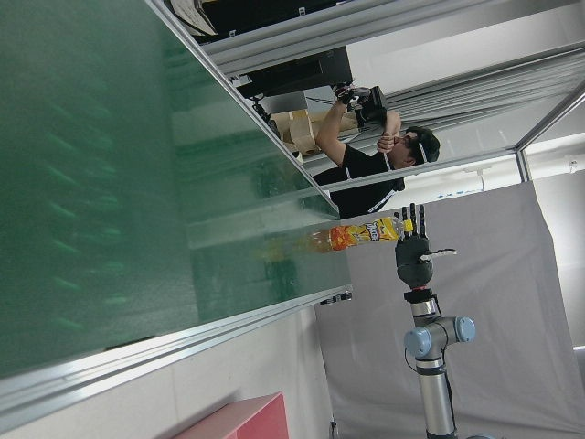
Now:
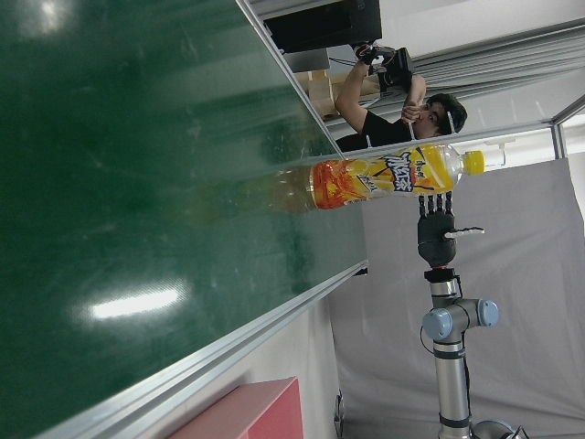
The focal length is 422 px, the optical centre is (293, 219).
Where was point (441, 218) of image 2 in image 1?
[417, 241]
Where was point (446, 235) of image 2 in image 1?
[422, 257]
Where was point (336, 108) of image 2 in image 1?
[317, 144]
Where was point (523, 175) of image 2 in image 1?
[492, 198]
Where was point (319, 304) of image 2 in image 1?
[308, 331]
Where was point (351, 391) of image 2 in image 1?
[344, 418]
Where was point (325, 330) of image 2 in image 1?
[316, 357]
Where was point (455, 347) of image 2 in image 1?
[436, 363]
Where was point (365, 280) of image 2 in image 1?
[351, 306]
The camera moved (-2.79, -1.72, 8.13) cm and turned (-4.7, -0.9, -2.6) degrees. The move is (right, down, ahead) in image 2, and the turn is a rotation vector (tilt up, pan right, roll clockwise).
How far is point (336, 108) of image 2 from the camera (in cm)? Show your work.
In image 1: (317, 144)
Lens distortion: small
With the camera's turn undone = (317, 144) rotated by (4.7, 0.9, 2.6) degrees = (328, 109)
Parallax in x = 328 - 336 = -8 px, too small to triangulate
Depth by eye: about 189.6 cm
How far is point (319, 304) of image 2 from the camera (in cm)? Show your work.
In image 1: (308, 331)
Lens distortion: small
With the camera's turn undone = (308, 331) rotated by (4.7, 0.9, 2.6) degrees = (310, 295)
Parallax in x = 310 - 319 = -9 px, too small to triangulate
Depth by eye: about 148.1 cm
